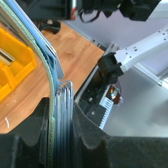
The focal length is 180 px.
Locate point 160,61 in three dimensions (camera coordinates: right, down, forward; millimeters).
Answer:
(350, -107, 896)

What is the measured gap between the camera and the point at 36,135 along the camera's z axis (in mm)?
76

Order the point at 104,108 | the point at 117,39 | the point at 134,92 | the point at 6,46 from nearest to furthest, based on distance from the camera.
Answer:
the point at 6,46, the point at 104,108, the point at 134,92, the point at 117,39

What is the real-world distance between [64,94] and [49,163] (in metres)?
0.036

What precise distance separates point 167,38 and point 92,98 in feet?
1.004

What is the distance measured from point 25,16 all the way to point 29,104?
0.489m

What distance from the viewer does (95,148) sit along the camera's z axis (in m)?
0.043

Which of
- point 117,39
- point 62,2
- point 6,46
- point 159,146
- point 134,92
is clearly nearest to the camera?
point 159,146

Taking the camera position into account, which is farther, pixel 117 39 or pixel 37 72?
pixel 117 39

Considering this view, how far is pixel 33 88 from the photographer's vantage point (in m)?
0.594

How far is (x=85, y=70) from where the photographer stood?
0.750 meters

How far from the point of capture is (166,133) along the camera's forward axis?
29.64 inches

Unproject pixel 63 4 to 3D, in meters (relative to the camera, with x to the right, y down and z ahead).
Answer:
(-0.037, -0.142, 0.325)

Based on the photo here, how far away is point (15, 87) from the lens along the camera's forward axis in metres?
0.567

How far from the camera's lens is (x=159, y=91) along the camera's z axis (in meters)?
0.888

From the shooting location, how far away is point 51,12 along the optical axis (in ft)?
1.074

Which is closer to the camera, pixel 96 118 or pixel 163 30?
pixel 163 30

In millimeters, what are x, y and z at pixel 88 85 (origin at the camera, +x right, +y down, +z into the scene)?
(13, 5, 707)

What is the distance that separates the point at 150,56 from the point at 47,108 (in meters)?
0.544

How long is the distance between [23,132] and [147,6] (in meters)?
0.388

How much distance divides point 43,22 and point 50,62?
2.422 feet

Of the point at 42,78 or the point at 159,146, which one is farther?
the point at 42,78

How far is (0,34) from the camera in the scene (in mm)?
586
